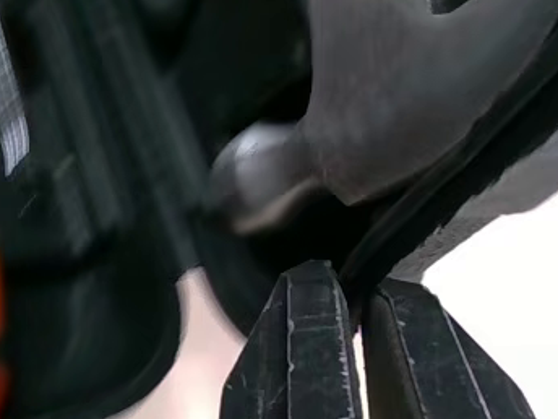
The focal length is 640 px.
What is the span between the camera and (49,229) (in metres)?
0.126

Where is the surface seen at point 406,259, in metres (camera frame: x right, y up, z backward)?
(0.020, -0.008, -0.100)

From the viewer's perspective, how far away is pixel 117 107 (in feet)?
0.453

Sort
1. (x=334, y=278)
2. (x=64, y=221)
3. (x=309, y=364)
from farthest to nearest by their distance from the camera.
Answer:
(x=64, y=221) → (x=334, y=278) → (x=309, y=364)

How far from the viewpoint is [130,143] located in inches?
5.43

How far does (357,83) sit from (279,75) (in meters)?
0.028

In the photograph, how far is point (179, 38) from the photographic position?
0.465 feet

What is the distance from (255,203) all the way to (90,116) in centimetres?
3.8

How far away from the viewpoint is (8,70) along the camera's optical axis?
0.136 meters

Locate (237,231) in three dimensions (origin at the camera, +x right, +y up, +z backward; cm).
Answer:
(-0.8, -0.5, -13.8)

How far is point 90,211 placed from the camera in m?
0.128

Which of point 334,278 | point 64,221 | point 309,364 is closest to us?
point 309,364

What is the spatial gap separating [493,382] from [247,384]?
1.10 inches

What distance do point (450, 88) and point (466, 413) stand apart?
0.140 ft

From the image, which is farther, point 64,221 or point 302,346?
point 64,221

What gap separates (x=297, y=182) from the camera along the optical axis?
0.122 metres

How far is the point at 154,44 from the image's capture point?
142 millimetres

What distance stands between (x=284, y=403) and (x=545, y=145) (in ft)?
0.151

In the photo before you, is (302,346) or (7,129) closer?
(302,346)

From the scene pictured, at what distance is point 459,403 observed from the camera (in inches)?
2.60

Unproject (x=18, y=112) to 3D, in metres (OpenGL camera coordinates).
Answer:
(-0.052, 0.019, -0.133)

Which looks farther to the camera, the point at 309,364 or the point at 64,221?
the point at 64,221
